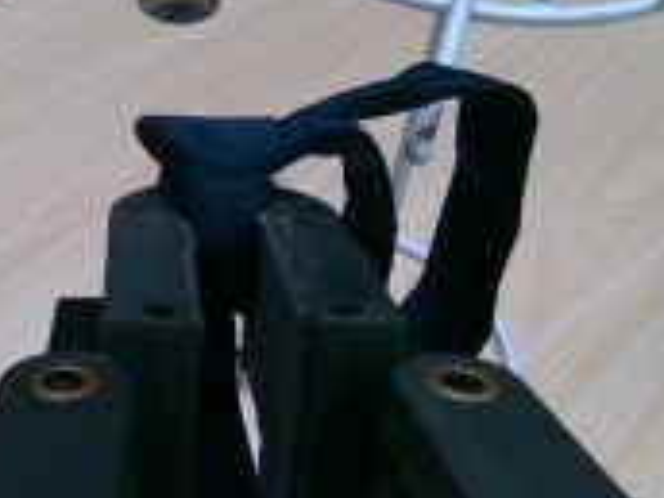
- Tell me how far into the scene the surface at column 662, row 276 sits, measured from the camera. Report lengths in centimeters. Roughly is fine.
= 42
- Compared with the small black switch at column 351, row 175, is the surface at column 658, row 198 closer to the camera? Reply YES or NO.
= can't see any small black switch
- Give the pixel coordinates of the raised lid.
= not visible
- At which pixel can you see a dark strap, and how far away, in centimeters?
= column 229, row 183, 11 centimeters
